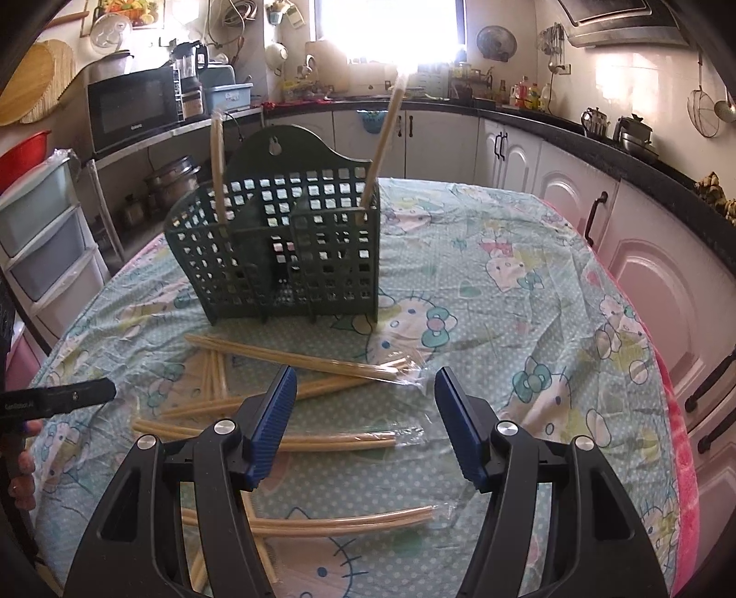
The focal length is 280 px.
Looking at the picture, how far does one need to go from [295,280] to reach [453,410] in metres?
0.171

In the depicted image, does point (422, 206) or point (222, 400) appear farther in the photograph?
point (422, 206)

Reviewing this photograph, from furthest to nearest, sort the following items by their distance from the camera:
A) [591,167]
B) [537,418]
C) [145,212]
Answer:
[145,212] → [591,167] → [537,418]

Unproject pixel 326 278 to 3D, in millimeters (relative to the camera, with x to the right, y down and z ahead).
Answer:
(-32, -19, 227)

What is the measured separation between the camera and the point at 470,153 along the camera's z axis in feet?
4.438

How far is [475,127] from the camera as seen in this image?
1248 millimetres

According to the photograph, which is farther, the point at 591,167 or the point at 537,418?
the point at 591,167

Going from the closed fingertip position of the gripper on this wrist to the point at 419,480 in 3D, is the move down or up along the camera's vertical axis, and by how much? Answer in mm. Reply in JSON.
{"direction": "down", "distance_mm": 72}

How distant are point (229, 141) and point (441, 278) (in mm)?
1830

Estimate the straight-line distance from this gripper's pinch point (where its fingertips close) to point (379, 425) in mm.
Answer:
65

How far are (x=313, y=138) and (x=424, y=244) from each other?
192 mm

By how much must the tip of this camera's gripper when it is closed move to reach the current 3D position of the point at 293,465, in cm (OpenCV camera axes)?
(-4.7, 6.7, 2.5)

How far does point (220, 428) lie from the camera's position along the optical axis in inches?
2.78

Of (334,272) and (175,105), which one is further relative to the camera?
(175,105)

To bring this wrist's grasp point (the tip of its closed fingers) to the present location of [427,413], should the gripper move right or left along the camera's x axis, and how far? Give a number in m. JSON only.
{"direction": "right", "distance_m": 0.041}

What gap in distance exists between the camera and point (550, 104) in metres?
1.097

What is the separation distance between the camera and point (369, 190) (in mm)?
183

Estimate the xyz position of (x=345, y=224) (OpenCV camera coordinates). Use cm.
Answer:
(-1.4, -5.4, 19.1)

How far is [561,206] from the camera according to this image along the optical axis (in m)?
0.546

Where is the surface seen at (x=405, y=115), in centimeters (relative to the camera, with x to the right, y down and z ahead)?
(21.3, -101.5, 127.9)

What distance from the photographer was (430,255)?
0.326 m

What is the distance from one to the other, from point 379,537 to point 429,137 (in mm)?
1641

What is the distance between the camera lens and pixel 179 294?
285mm

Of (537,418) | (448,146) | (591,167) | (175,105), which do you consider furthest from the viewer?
(448,146)

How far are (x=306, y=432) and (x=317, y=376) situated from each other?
4.5 centimetres

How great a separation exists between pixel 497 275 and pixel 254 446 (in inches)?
11.71

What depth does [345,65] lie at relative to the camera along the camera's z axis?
147.7 centimetres
